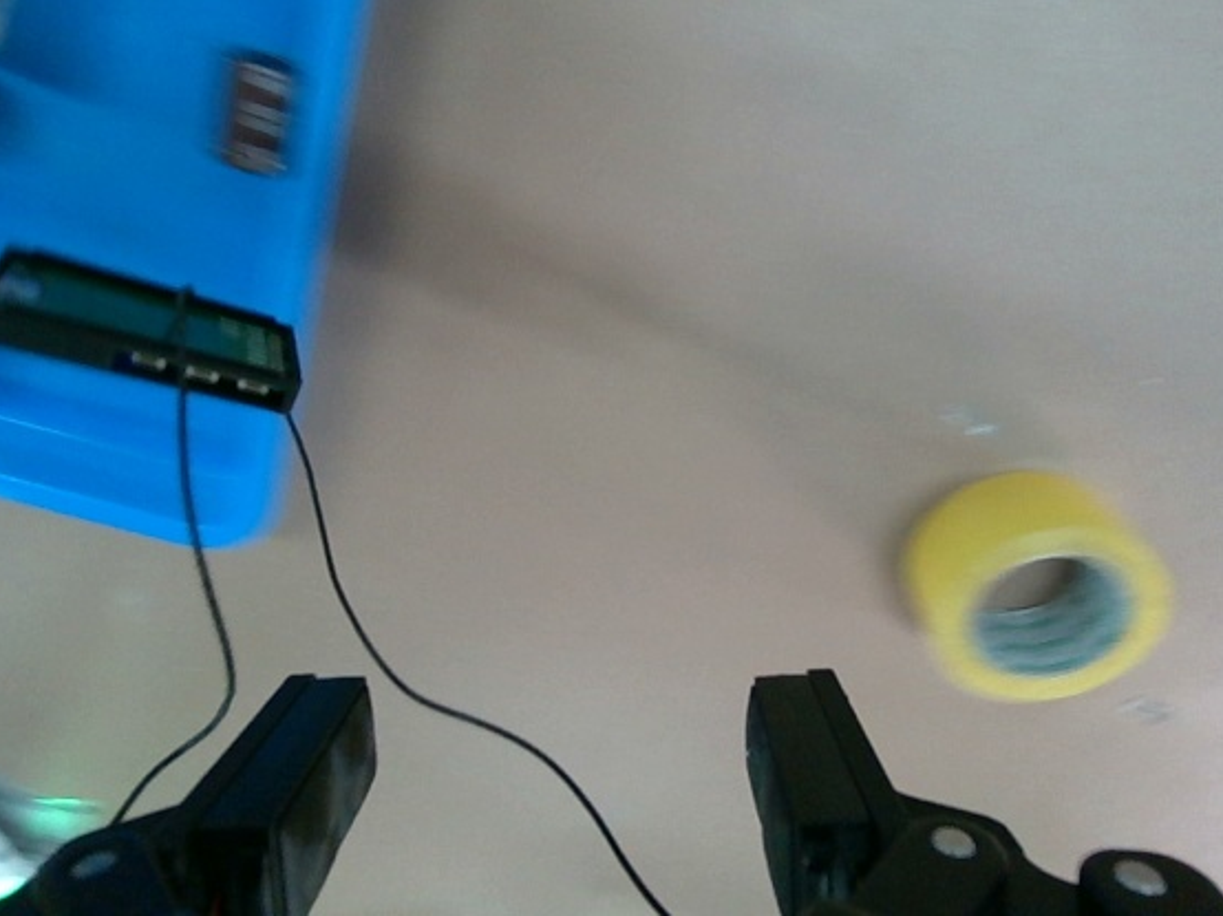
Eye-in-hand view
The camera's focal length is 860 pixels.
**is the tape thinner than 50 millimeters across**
No.

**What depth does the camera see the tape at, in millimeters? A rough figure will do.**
439

